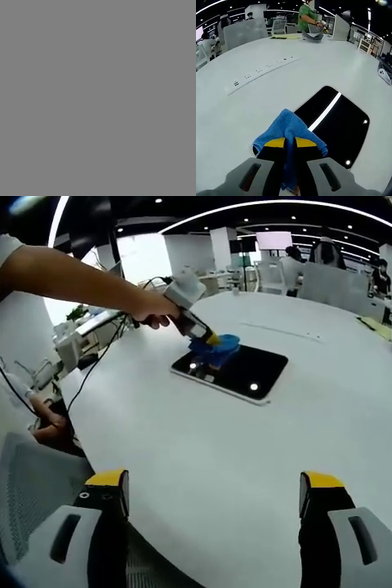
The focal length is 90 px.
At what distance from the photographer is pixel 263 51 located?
38.4cm

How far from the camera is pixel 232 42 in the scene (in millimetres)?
553

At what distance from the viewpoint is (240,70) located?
0.267m

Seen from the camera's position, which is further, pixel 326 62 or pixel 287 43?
pixel 287 43

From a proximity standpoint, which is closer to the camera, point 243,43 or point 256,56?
point 256,56

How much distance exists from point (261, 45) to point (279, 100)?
1.626 feet

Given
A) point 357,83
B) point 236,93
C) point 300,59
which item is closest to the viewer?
point 236,93

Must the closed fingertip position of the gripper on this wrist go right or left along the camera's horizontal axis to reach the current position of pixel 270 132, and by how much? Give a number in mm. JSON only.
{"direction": "left", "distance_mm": 21}

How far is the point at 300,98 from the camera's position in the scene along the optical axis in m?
0.195

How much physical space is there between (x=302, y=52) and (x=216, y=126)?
1.420 feet

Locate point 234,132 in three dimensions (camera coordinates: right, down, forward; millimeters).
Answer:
(-119, 69, 133)

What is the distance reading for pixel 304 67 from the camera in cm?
28.2

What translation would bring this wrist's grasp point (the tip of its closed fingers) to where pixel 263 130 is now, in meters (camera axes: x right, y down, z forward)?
(-0.043, 0.006, 0.020)

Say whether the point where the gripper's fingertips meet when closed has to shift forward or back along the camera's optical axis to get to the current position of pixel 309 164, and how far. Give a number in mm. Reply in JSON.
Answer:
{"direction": "back", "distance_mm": 67}

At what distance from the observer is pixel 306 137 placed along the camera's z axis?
0.112m

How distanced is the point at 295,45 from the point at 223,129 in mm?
542

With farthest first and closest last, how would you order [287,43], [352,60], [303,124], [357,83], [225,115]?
[287,43] → [352,60] → [357,83] → [225,115] → [303,124]

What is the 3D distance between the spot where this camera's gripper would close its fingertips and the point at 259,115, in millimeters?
72

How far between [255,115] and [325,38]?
1066 millimetres

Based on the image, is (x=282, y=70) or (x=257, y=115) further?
(x=282, y=70)

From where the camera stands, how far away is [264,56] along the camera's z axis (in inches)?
13.47

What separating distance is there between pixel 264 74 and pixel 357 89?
0.309 meters

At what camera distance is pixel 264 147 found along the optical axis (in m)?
0.080

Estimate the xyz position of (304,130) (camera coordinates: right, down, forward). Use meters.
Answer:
(0.016, 0.047, 0.120)

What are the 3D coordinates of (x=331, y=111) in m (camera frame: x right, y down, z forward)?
(0.080, 0.029, 0.171)

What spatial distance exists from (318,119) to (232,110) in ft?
0.629

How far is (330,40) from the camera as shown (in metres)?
0.760
